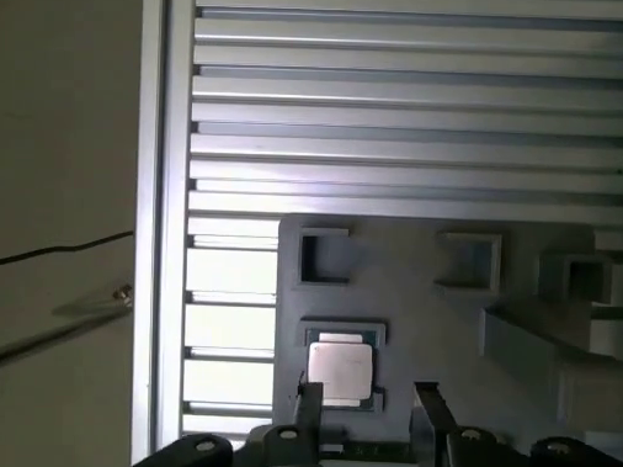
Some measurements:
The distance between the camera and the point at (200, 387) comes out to 34.7 cm.
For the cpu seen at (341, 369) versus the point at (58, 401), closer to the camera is the cpu seen at (341, 369).
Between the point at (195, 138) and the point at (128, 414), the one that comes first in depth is the point at (195, 138).
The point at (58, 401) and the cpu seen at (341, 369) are 116.7 cm apart.
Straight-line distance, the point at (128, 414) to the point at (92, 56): 88.8 cm.
